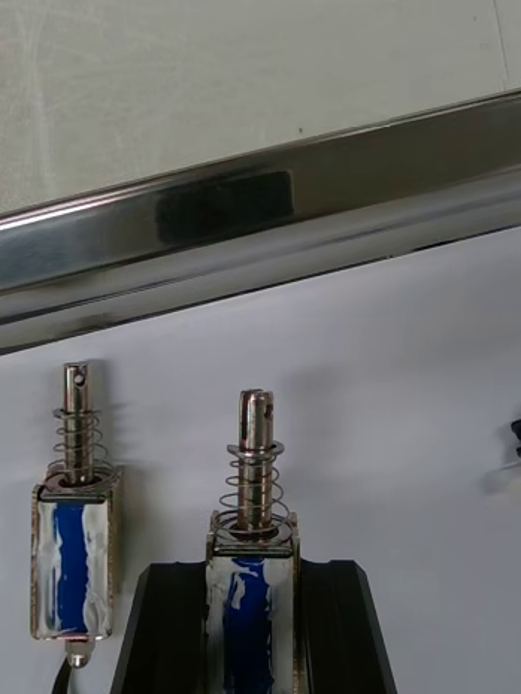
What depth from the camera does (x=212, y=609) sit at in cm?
9.5

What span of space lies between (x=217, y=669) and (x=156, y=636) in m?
0.015

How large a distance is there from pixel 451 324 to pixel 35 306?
8.3 cm

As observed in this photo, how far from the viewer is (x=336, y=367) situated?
0.125m

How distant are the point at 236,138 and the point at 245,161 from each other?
0.033 meters

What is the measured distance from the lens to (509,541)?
13.6cm

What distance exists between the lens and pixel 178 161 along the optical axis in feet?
0.383

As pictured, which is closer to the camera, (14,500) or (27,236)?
(27,236)

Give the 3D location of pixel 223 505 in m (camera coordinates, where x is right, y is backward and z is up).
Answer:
(-0.008, -0.129, -0.034)

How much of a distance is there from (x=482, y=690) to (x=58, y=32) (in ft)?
0.566

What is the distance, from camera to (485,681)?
142 millimetres

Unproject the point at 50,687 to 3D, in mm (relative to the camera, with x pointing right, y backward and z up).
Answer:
(-47, -135, -76)

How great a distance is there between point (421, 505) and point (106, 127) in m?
0.105

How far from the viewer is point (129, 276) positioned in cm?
9.6

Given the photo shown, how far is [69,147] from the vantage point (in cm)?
11.5

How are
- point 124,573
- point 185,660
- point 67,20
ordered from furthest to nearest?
point 124,573
point 67,20
point 185,660

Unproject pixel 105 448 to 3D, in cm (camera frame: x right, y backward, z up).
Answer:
(-3.3, -12.4, -2.1)

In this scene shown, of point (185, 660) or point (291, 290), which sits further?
point (291, 290)

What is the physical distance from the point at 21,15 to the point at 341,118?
67 mm

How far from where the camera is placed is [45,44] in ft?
0.363

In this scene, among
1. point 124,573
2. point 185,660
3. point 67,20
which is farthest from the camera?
point 124,573

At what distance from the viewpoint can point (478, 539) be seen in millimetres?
135

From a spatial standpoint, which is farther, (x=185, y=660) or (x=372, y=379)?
(x=372, y=379)
